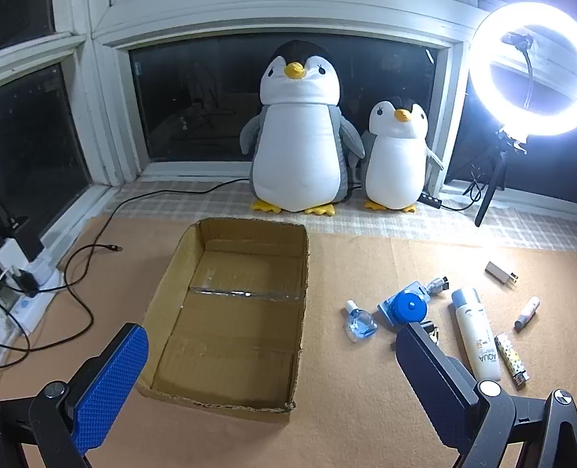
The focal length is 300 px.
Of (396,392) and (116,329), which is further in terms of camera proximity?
(116,329)

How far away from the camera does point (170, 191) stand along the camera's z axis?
0.61 m

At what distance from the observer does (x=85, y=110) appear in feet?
1.61

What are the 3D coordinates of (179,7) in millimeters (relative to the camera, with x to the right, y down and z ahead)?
(-185, -403, 393)

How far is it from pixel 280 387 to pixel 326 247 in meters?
0.24

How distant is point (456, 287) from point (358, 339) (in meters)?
0.19

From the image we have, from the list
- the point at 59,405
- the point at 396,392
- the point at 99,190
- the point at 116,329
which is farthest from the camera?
the point at 99,190

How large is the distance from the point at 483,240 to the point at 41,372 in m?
0.77

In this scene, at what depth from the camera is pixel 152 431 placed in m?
0.25

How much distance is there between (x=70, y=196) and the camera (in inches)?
20.95

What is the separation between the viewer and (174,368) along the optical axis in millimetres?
305

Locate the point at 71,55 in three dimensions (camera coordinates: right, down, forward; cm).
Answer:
(-42.8, -36.4, 40.4)

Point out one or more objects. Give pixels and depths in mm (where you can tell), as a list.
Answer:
- pink tube (526, 313)
- small clear blue bottle (359, 321)
- white charger plug (500, 274): 412 mm
- power strip (27, 305): 323 mm
- patterned lighter (511, 358): 295 mm
- blue round gadget (406, 307): 360 mm

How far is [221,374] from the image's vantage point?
0.30 m

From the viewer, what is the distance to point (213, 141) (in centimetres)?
64.0

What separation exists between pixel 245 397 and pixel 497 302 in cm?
39.3

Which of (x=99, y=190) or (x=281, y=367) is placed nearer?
(x=281, y=367)

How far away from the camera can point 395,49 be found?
18.49 inches
